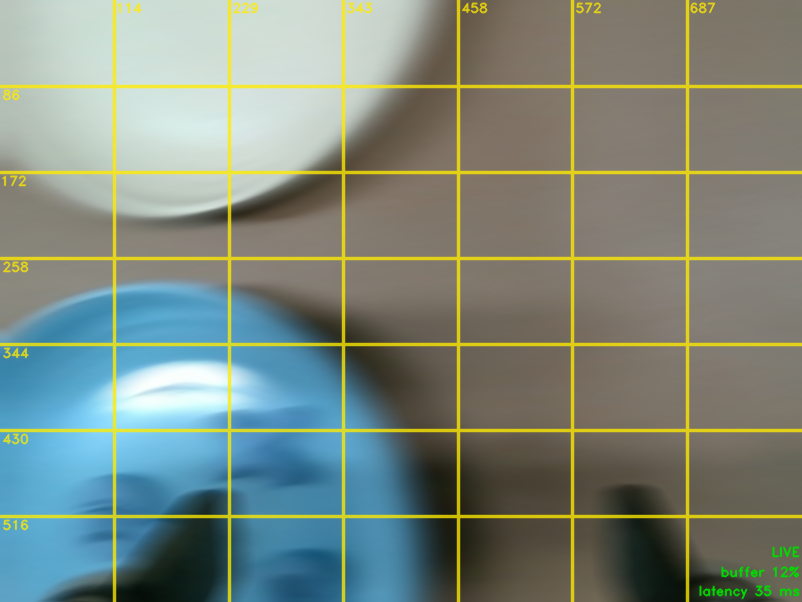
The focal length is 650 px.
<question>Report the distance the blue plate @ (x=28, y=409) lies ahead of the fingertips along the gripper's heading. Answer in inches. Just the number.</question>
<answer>3.3</answer>
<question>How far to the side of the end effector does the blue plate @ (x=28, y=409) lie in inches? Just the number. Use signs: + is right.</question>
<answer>-6.2</answer>
